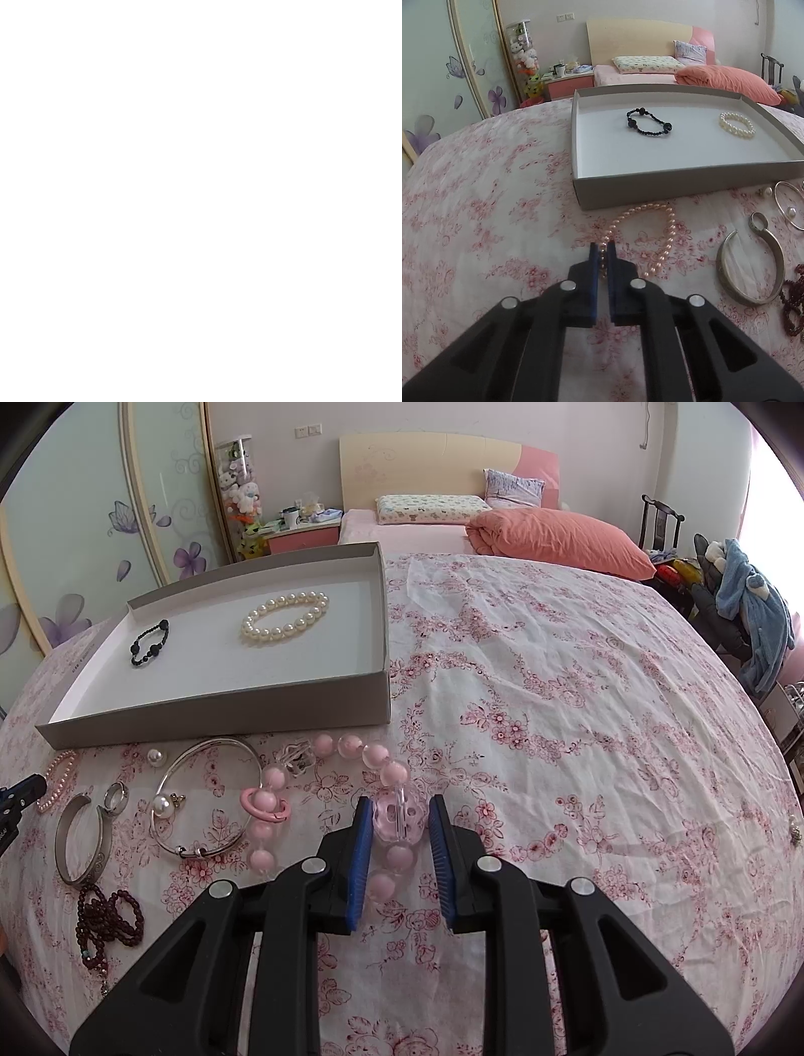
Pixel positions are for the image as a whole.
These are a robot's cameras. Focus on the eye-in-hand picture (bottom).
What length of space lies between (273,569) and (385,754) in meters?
0.248

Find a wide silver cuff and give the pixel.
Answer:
(81, 848)

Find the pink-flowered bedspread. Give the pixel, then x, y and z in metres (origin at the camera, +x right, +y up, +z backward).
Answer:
(553, 684), at (0.096, 0.028, -0.178)

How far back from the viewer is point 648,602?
0.947ft

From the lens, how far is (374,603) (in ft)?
0.768

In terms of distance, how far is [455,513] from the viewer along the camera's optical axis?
134.9 centimetres

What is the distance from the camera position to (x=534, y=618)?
0.749ft

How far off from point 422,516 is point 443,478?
52.1 cm

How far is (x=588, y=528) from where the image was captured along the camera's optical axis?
813 millimetres

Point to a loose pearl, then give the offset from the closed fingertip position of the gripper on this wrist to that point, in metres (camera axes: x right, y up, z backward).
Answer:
(157, 758), offset (-0.141, 0.019, -0.008)

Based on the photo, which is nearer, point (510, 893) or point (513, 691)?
point (510, 893)

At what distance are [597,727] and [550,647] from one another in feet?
0.243

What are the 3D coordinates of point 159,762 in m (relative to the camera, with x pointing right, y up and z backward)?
(-0.140, -0.020, -0.139)

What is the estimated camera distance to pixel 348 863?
7.9 cm

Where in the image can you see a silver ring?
[116,797]

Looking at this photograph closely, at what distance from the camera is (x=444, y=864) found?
0.275 feet

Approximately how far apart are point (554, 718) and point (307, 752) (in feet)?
0.442

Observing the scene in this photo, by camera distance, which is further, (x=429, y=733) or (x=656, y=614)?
(x=656, y=614)

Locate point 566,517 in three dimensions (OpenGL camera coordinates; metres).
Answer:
(0.628, 0.804, -0.853)

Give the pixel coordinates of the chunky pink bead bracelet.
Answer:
[398, 818]

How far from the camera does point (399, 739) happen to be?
0.503 feet

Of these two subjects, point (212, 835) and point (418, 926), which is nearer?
point (418, 926)
